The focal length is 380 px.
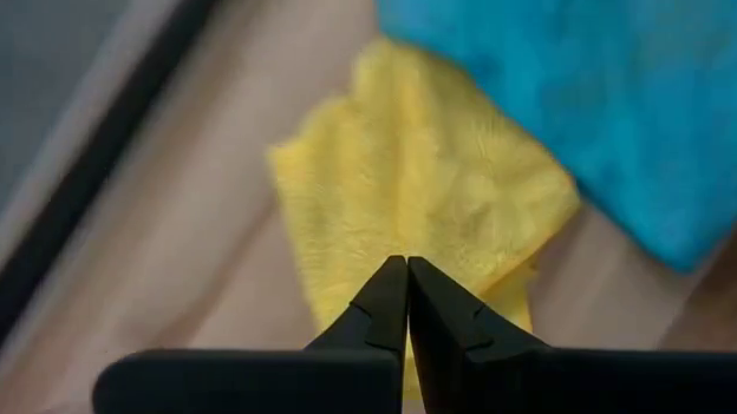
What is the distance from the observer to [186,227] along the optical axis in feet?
0.72

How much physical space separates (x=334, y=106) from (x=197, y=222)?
103 millimetres

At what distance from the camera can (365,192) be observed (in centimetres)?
18.5

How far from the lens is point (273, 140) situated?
8.45 inches

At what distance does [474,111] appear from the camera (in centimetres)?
18.8

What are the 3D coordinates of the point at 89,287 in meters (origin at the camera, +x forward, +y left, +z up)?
(0.225, 0.165, -0.047)

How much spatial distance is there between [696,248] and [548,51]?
0.12 metres

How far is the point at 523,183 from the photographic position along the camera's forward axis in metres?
0.18

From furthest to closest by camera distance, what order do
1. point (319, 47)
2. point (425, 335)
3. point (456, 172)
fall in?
point (319, 47) > point (456, 172) > point (425, 335)

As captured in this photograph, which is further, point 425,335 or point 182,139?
point 182,139

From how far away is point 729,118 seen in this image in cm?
17.3

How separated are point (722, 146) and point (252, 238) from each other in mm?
239

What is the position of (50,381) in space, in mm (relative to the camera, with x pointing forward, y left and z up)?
(228, 190, -104)

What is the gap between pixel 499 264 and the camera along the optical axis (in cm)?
17.2

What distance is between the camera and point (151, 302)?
0.730 ft

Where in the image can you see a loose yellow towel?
(419, 195)

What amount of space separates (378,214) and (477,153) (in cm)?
5.5
